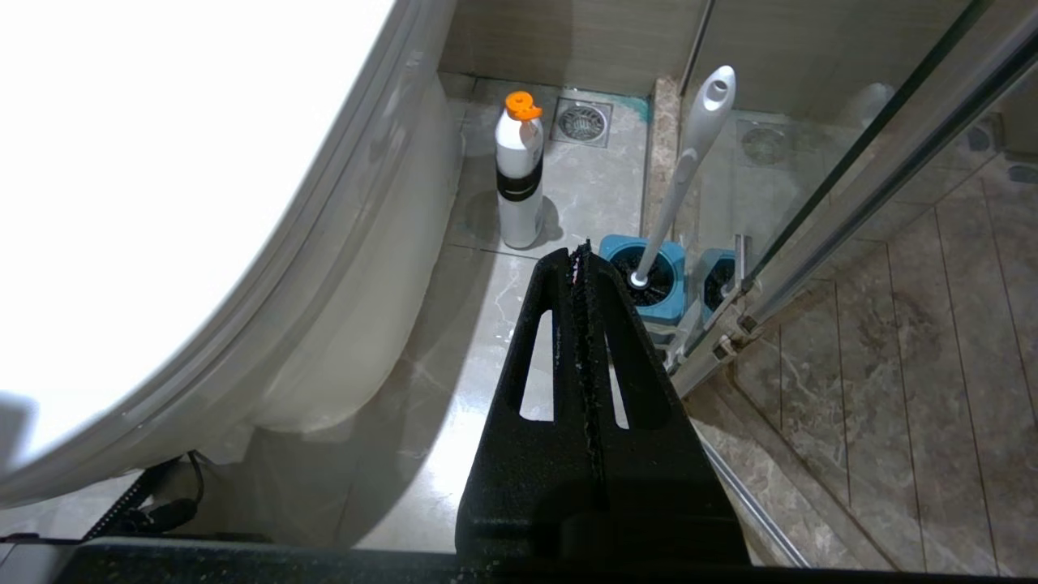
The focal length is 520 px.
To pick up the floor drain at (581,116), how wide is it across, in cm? Approximately 9.2 centimetres.
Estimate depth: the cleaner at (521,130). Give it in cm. I'd estimate 58.2 centimetres.
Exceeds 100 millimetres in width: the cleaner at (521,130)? no
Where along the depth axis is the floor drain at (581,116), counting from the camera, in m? 0.907 metres or so.
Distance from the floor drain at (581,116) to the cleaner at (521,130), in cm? Looks like 36.6 centimetres.
